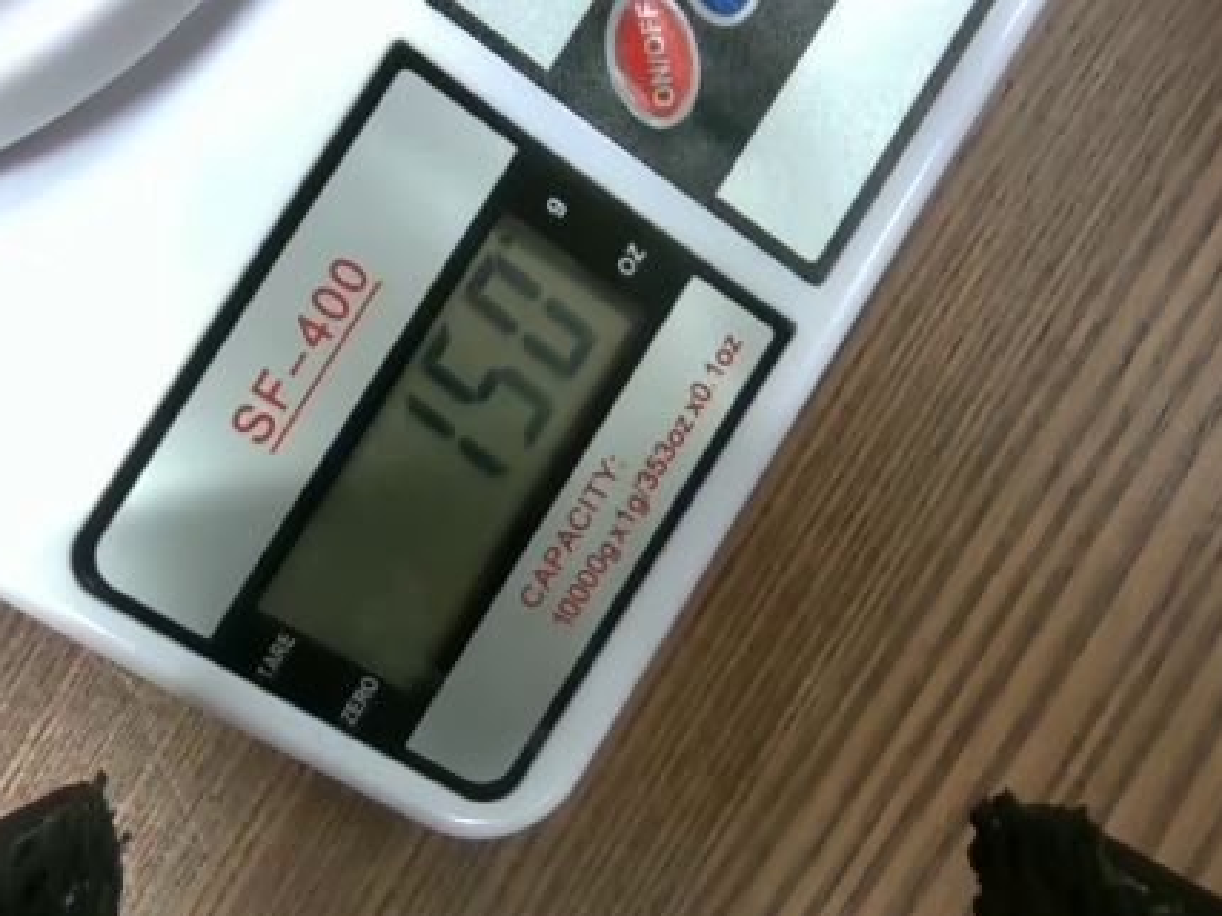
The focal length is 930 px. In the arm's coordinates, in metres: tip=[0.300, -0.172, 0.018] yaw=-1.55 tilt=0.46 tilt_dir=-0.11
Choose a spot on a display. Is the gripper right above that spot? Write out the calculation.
Display: pixel (387, 568)
Where the gripper would land: (557, 801)
Gap right in the picture ≈ -0.019 m
Gap up in the picture ≈ 0.027 m
Picture right, in the arm's axes = (cos(yaw), sin(yaw)) = (cos(-1.55), sin(-1.55)) = (0.021, -1.000)
Picture up, in the arm's axes = (-sin(yaw), cos(yaw)) = (1.000, 0.021)
Move = gap right × picture right + gap up × picture up = -0.019 × (0.021, -1.000) + 0.027 × (1.000, 0.021) = (0.027, 0.020) m
Target = tip + move = (0.300, -0.172) + (0.027, 0.020) = (0.327, -0.152) m
Length of the move = √(0.027² + 0.020²) = 0.034 m
Lined up (within 0.02 m)? 0.034 ≥ 0.02, so no
